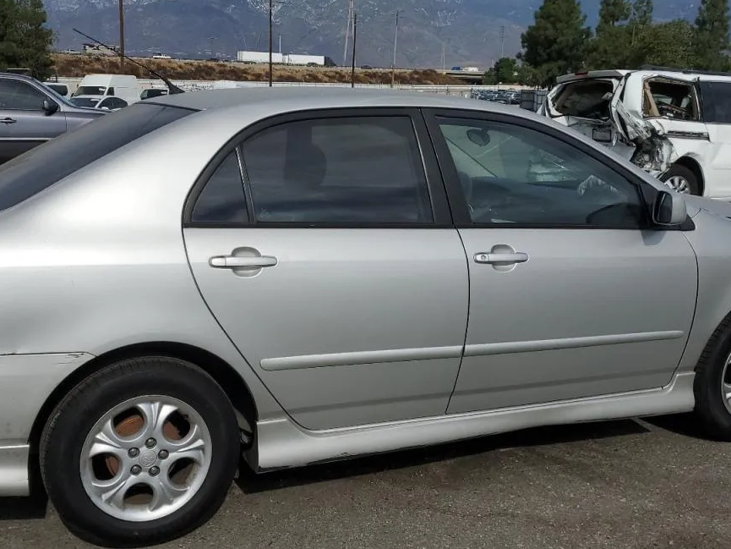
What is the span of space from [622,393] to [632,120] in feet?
24.0

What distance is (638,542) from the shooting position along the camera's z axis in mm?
3260

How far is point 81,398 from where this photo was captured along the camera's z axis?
2795mm

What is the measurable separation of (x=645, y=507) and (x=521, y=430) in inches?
35.7

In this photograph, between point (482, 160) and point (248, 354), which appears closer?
point (248, 354)

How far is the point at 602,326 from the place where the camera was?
12.2 feet

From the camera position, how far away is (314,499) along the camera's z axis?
347 centimetres

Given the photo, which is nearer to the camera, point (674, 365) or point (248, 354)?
point (248, 354)

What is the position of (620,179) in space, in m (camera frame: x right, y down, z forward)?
(1.11, -0.41, 3.90)

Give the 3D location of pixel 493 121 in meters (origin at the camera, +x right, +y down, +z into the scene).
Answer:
(0.54, -0.65, 3.73)

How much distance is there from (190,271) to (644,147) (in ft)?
29.3

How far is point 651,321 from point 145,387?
87.4 inches

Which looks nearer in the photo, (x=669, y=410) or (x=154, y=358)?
(x=154, y=358)

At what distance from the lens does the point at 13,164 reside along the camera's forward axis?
3.69 meters

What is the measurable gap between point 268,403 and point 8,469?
93cm

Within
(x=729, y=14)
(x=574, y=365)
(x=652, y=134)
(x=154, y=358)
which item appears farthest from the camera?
(x=729, y=14)

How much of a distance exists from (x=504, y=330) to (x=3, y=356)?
74.5 inches

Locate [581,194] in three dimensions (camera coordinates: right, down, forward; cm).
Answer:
(93, -35, 383)

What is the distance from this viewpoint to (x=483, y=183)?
12.0ft

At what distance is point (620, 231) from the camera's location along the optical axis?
381cm

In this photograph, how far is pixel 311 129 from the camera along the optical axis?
3.34 metres

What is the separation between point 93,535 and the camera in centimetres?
291

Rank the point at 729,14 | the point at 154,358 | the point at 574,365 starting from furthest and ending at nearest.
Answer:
the point at 729,14 → the point at 574,365 → the point at 154,358
